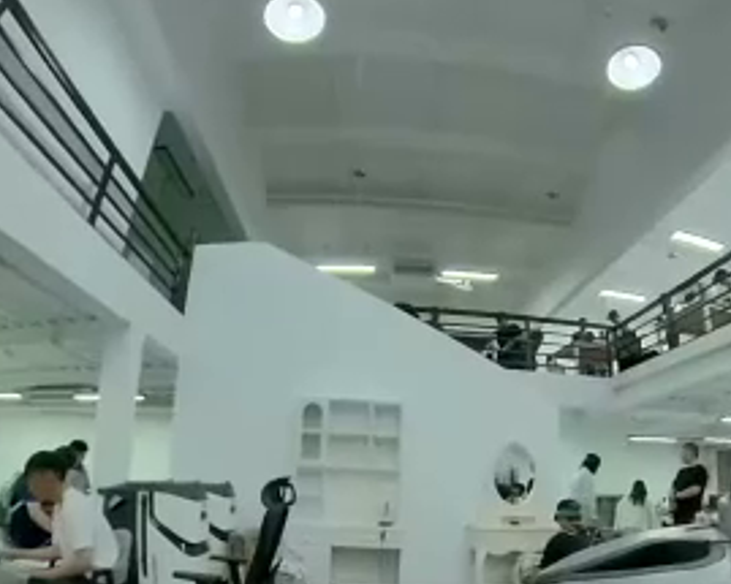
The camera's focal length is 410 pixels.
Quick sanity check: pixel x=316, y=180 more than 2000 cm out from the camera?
No
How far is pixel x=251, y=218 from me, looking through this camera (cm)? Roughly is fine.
About 768 cm
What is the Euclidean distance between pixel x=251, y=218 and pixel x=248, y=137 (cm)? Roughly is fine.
About 147 cm
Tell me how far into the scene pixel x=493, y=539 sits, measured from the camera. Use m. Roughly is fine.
About 3.30 m
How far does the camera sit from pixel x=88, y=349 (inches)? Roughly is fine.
About 194 in
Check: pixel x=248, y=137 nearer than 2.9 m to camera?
No
